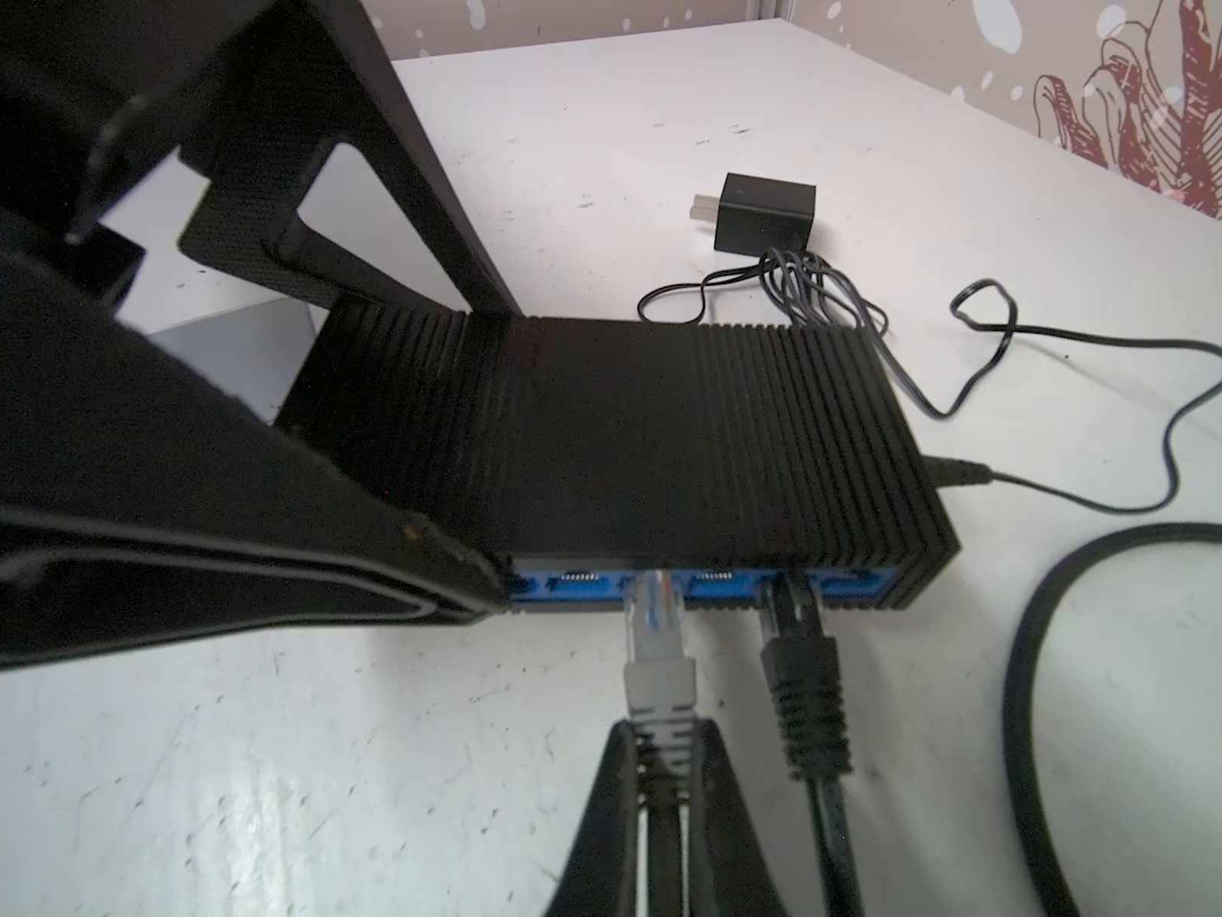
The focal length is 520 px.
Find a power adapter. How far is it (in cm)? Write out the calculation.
Position in the image: (761, 215)
Edge pixels: (693, 207), (811, 225)
Size in the image = sqrt((811 - 693)**2 + (225 - 207)**2) = 119 px
Physical size ~ 6.3 cm
Depth = focal length * physical size / size in the image = 520 * 6.3 / 119 = 27.5 cm
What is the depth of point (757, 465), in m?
0.110
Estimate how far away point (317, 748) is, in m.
0.130
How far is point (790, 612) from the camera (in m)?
0.102
